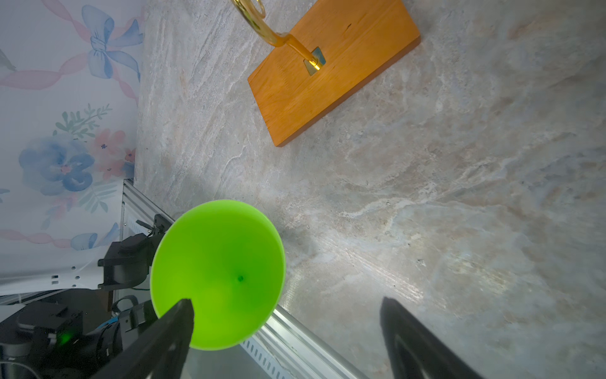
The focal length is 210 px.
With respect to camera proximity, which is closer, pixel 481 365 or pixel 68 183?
pixel 481 365

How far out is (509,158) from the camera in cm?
20.8

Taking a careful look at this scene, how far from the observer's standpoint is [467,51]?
8.57 inches

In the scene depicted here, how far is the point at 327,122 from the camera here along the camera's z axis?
0.303 meters

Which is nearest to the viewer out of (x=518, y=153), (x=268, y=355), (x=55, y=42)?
(x=518, y=153)

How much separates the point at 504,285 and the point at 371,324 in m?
0.155

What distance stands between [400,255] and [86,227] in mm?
838

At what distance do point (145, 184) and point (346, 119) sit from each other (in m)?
0.582

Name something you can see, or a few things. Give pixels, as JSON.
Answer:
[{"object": "green bowl", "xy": [218, 272]}]

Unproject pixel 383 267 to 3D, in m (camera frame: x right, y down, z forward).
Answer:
(0.128, 0.096, 0.279)

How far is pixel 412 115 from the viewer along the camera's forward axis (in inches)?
9.75

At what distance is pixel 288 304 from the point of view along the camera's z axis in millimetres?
369

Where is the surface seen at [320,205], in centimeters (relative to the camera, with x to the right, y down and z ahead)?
(5.1, 2.3, 32.0)

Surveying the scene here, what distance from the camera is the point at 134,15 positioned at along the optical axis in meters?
0.563

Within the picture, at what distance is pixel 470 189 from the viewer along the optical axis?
225 mm

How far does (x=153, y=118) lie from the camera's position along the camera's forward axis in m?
0.554

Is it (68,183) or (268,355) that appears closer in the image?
(268,355)

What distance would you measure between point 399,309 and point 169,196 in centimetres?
57.3
